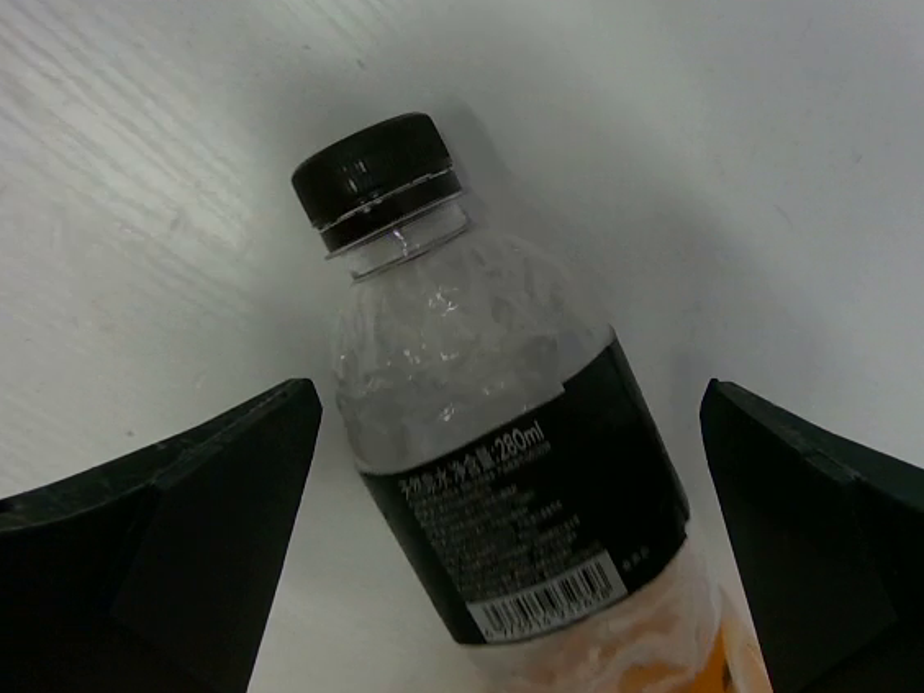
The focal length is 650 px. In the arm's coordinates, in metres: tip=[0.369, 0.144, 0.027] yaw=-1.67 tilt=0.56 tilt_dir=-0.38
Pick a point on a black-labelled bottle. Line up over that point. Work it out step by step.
Black-labelled bottle: at (515, 487)
Spot straight below the gripper: (505, 390)
Offset right in the image ≈ -0.004 m
Offset up in the image ≈ -0.002 m
Image right, in the arm's axes = (cos(yaw), sin(yaw)) = (cos(-1.67), sin(-1.67)) = (-0.099, -0.995)
Image up, in the arm's axes = (-sin(yaw), cos(yaw)) = (0.995, -0.099)
Move = offset right * image right + offset up * image up = -0.004 * (-0.099, -0.995) + (-0.002) * (0.995, -0.099) = (-0.002, 0.004) m
New position = tip + move = (0.369, 0.144) + (-0.002, 0.004) = (0.367, 0.148) m
Distance to move = sqrt((-0.002)^2 + 0.004^2) = 0.004 m
Lined up already (within 0.02 m)? 0.004 < 0.02, so yes
